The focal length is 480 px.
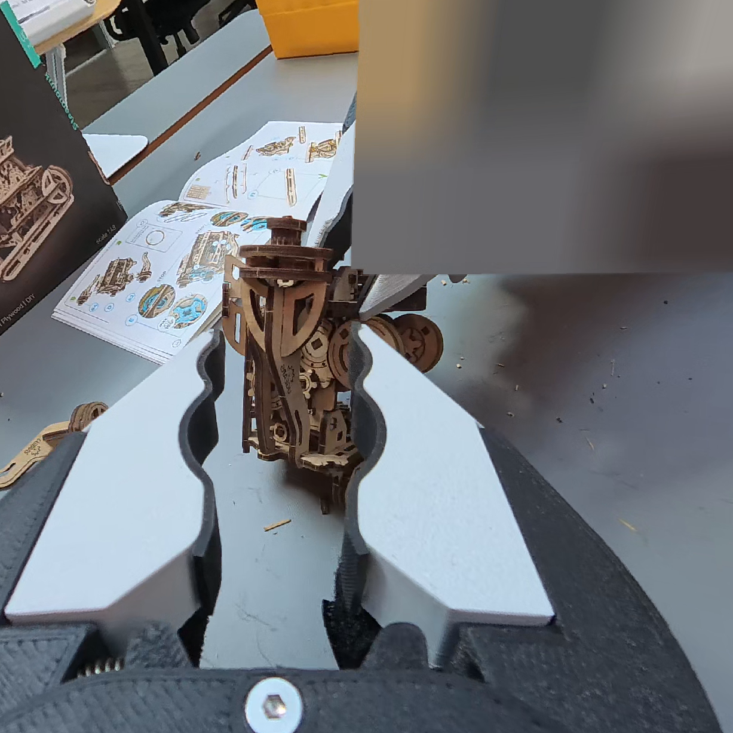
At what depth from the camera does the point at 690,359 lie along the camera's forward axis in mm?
246

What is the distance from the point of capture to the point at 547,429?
0.230m

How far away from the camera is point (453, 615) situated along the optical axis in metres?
0.065

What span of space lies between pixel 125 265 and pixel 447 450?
0.338m

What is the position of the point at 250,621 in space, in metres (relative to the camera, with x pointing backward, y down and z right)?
(-0.187, 0.104, -0.049)

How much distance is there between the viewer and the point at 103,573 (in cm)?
6.2

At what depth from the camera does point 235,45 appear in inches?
27.38

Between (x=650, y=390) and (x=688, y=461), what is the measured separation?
0.116 feet

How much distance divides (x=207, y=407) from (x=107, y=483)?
2.9 centimetres

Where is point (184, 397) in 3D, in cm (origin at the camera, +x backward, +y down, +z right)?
(-9.7, 0.7, -4.0)

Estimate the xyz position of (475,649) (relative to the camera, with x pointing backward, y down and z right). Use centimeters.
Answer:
(-6.1, 3.5, 1.2)

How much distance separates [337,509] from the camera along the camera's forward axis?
21.5cm

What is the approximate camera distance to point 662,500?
206mm

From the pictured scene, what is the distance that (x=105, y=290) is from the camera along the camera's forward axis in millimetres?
336

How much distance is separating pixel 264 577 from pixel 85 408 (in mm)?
131

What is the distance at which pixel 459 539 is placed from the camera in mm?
75
